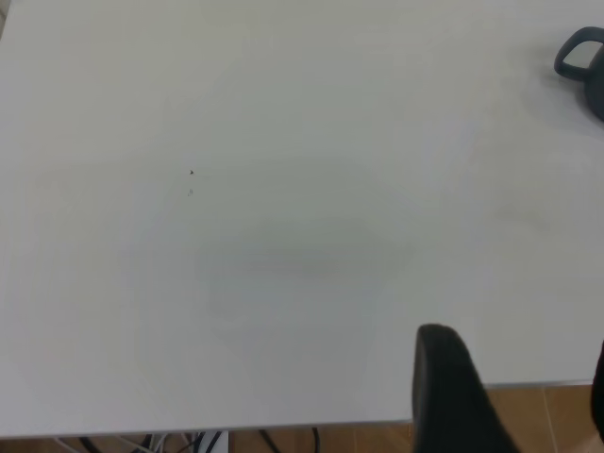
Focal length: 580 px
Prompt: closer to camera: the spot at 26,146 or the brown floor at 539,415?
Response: the spot at 26,146

